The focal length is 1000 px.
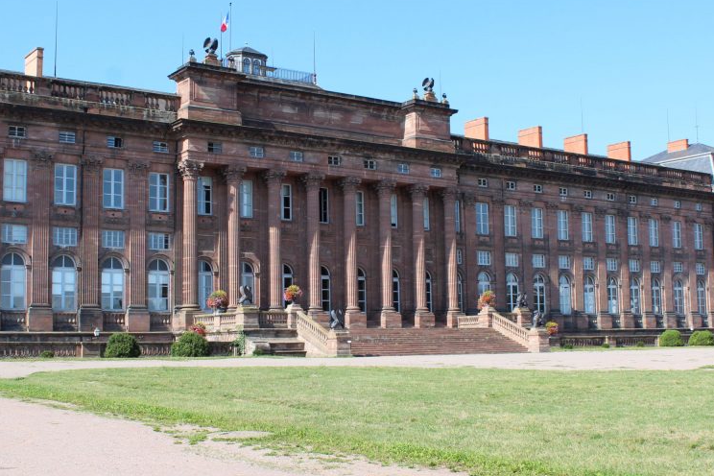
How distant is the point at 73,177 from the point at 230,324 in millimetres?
10443

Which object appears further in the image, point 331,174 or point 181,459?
point 331,174

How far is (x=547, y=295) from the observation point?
209ft

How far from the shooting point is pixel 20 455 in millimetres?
12138

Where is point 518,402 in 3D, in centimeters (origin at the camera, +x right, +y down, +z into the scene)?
(299, 304, 1849)

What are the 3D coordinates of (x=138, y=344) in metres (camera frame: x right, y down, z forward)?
(-8.77, 4.26, 39.86)

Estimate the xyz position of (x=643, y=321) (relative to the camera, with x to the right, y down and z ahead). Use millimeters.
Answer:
(19407, 5625, 67998)

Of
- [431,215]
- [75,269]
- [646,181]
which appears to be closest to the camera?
[75,269]

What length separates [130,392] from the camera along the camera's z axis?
2044 cm

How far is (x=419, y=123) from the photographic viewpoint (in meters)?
56.7

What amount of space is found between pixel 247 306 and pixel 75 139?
38.3 ft

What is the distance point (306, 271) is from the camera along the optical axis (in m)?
52.5

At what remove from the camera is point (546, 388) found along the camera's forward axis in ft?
71.9

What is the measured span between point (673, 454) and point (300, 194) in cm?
4172

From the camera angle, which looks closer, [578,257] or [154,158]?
[154,158]

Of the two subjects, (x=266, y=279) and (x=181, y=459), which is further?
(x=266, y=279)

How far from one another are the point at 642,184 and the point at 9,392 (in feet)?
185

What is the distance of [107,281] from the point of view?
47.2m

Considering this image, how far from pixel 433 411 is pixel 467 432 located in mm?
2851

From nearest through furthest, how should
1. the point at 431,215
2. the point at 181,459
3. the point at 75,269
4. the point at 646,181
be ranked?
the point at 181,459 → the point at 75,269 → the point at 431,215 → the point at 646,181

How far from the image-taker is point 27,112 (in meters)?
45.2

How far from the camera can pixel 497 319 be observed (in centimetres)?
5437

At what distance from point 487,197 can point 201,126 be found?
20.5 meters
